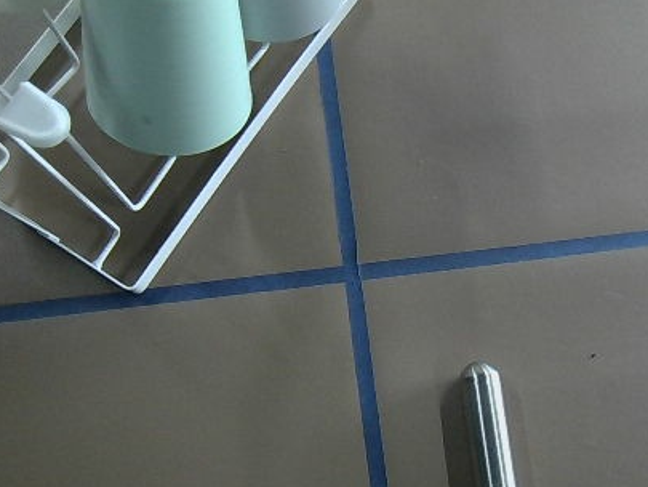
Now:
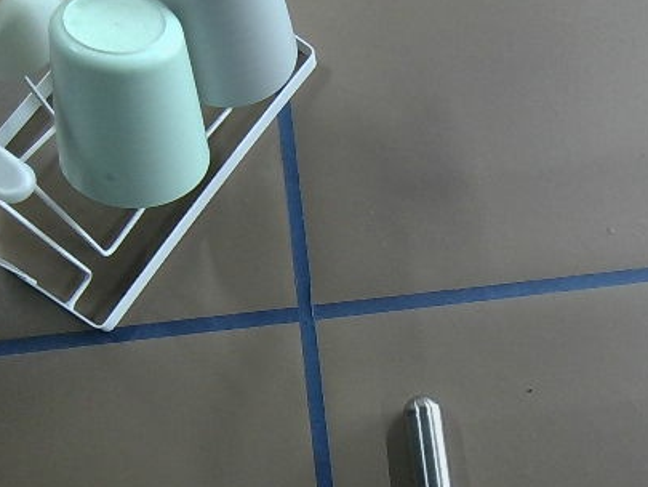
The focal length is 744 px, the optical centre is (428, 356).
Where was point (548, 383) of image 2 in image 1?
[612, 348]
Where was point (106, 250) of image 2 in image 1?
[135, 204]
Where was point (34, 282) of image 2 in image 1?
[57, 240]
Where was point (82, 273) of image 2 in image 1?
[110, 229]
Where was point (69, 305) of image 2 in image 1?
[96, 264]
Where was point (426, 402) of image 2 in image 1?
[484, 369]
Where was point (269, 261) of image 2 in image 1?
[311, 216]
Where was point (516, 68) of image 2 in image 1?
[575, 2]
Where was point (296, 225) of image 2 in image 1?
[340, 176]
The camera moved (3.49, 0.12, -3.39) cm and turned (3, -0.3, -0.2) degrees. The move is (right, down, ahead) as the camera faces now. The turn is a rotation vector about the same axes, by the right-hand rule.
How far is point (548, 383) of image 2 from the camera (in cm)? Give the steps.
In image 1: (612, 348)
Lens distortion: small
Without the rotation = (612, 348) rotated by (-3, 0.3, 0.2) degrees = (616, 388)
Parallax in x = 616 - 548 = 68 px
Pixels from centre = 616 - 428 = 188 px
Depth = (focal length × move right - pixels from centre × move ahead) / parallax = (744 × 3.49 - 188 × (-3.39)) / 68 = (2596.56 - (-637.32)) / 68 = 3233.88 / 68 = 47.6 cm
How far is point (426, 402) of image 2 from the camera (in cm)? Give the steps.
In image 1: (484, 369)
Lens distortion: small
Without the rotation = (484, 369) rotated by (-3, 0.3, 0.2) degrees = (488, 408)
Parallax in x = 488 - 426 = 62 px
Pixels from centre = 488 - 428 = 60 px
Depth = (focal length × move right - pixels from centre × move ahead) / parallax = (744 × 3.49 - 60 × (-3.39)) / 62 = (2596.56 - (-203.4)) / 62 = 2799.96 / 62 = 45.2 cm
